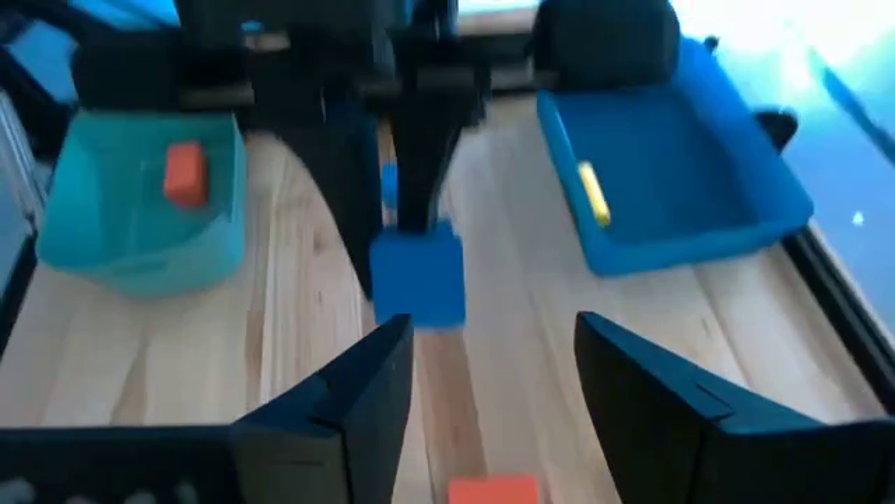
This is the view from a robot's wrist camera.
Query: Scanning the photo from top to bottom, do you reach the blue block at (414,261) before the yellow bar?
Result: no
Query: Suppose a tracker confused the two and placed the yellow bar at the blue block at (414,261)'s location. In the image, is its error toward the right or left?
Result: left
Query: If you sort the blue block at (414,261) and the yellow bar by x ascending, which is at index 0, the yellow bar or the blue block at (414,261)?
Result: the blue block
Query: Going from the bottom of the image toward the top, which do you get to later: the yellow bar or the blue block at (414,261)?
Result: the yellow bar
